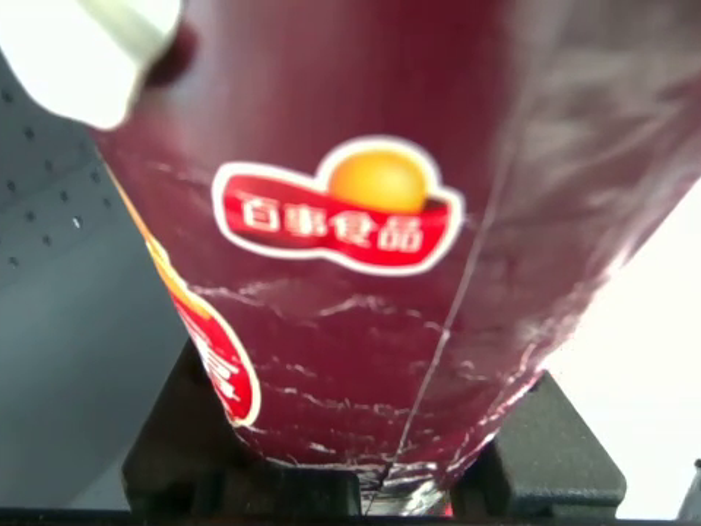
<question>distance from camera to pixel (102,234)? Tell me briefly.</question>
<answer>The depth is 331 mm.</answer>
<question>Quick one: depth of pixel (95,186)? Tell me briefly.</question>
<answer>About 318 mm from the camera.</answer>
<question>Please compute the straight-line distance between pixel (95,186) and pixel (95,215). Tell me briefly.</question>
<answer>Roughly 23 mm in a straight line.</answer>
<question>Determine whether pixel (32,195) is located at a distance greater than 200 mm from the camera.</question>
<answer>yes</answer>
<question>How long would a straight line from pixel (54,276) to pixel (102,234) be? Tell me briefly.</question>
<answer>Somewhere around 44 mm.</answer>
